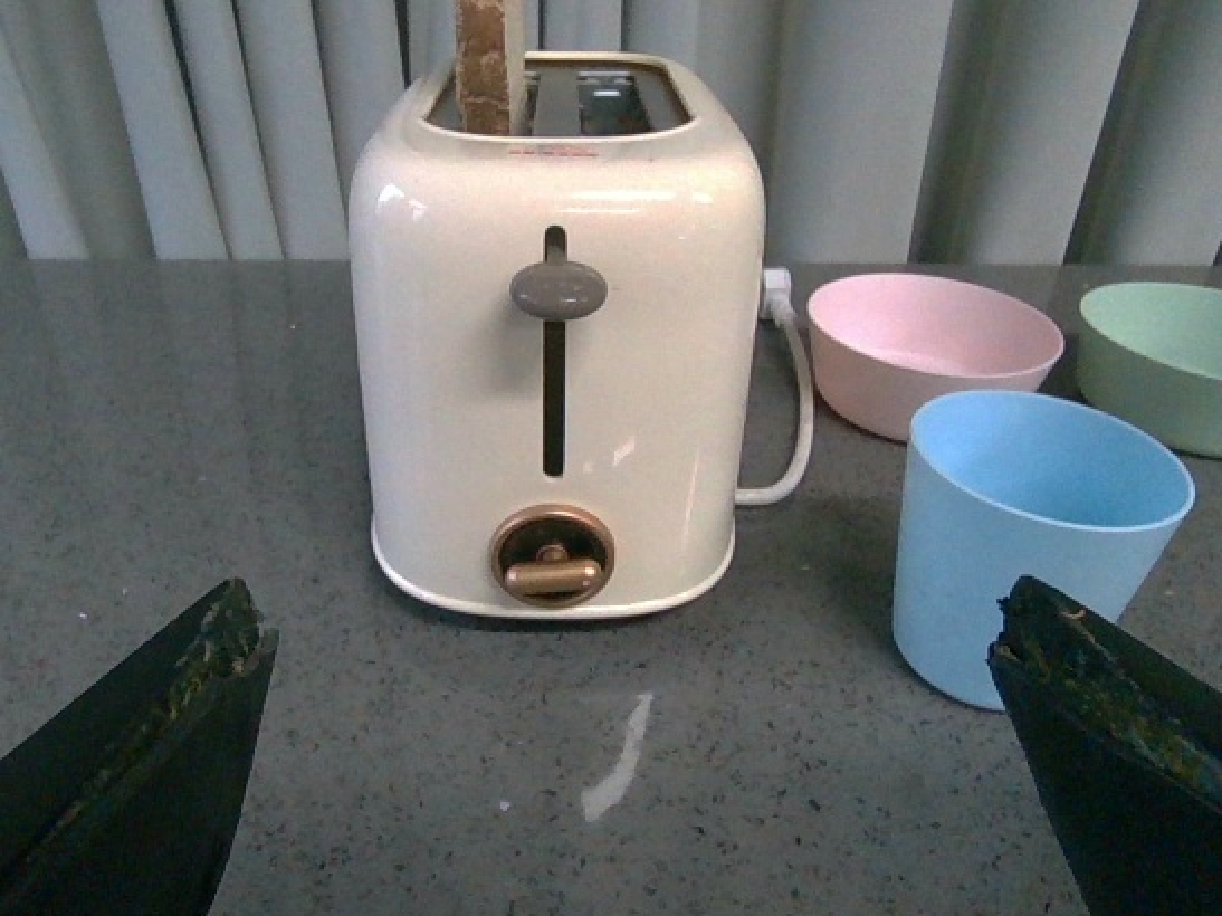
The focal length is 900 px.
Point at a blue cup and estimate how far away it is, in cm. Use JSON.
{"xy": [1028, 537], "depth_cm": 23.8}
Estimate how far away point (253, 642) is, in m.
0.092
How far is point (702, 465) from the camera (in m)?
0.279
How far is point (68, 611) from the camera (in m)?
0.322
